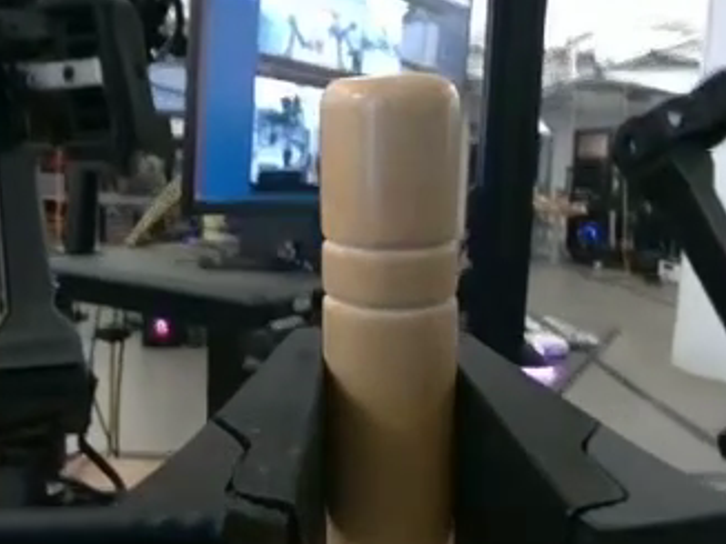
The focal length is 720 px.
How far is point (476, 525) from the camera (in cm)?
8.9
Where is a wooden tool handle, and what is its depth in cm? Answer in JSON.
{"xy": [394, 232], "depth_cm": 8.3}
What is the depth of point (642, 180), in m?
0.662
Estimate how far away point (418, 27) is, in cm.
125.0
